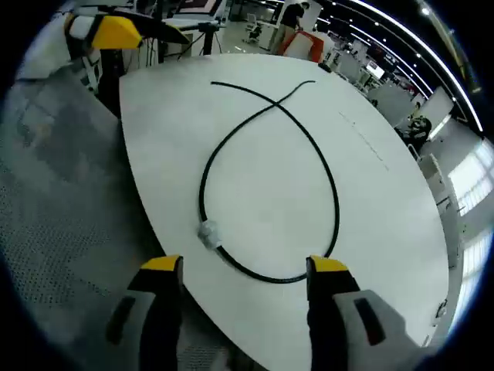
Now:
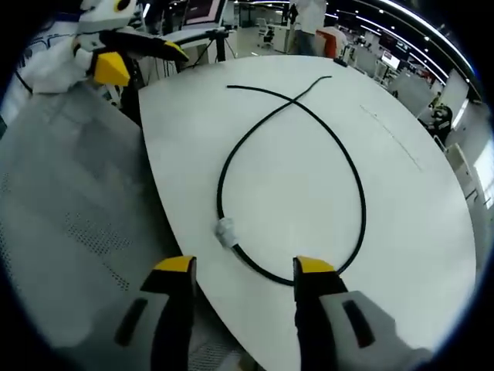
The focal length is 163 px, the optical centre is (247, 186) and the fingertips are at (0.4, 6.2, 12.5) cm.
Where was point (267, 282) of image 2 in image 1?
[253, 282]
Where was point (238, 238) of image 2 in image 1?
[222, 240]
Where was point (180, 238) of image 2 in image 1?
[162, 239]
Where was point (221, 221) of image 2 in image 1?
[205, 223]
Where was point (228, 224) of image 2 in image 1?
[213, 226]
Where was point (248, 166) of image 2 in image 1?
[230, 166]
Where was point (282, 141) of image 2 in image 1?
[265, 142]
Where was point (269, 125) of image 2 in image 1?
[252, 127]
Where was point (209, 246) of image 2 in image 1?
[193, 248]
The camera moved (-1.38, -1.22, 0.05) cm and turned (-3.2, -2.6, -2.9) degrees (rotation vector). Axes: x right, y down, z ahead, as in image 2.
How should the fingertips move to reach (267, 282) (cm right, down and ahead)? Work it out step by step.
Same point in image 1: (253, 282)
Lens distortion: too large to triangulate
Depth by eye: about 15.5 cm
Right of the camera: about 2.2 cm
Down from the camera: about 10.6 cm
From the fingertips = (right, down, depth) - fingertips = (2.2, 10.6, 15.5) - (0.4, 6.2, 12.5) = (1.8, 4.4, 3.0) cm
Would the fingertips close on that exact spot? no
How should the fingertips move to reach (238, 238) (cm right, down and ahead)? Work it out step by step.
Same point in image 1: (222, 240)
Lens distortion: too large to triangulate
Depth by eye: about 17.9 cm
Right of the camera: about -0.9 cm
Down from the camera: about 6.0 cm
From the fingertips = (right, down, depth) - fingertips = (-0.9, 6.0, 17.9) - (0.4, 6.2, 12.5) = (-1.3, -0.2, 5.4) cm
Would the fingertips close on that exact spot? no
